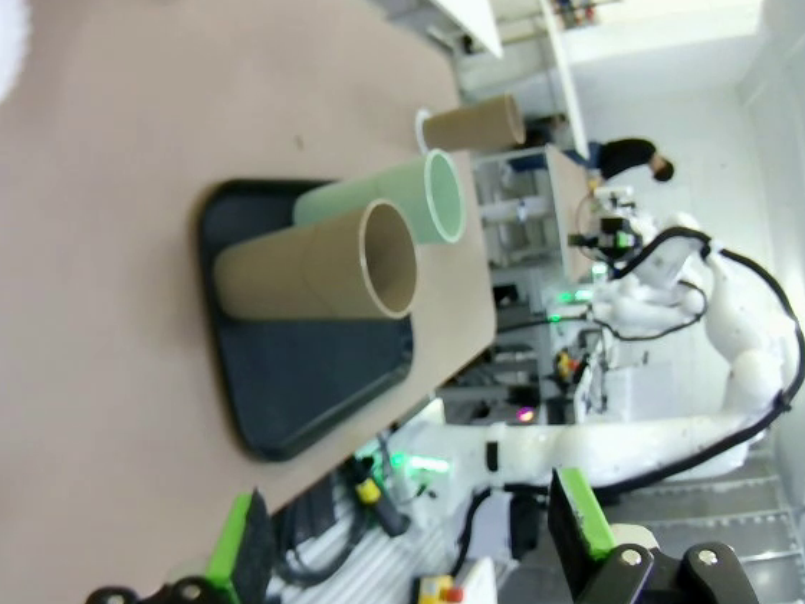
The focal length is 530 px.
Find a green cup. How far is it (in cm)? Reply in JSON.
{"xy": [421, 186], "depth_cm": 44.7}
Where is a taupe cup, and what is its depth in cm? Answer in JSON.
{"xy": [348, 265], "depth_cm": 34.8}
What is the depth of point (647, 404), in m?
2.304
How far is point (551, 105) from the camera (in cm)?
369.2
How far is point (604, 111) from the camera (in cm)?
413.0
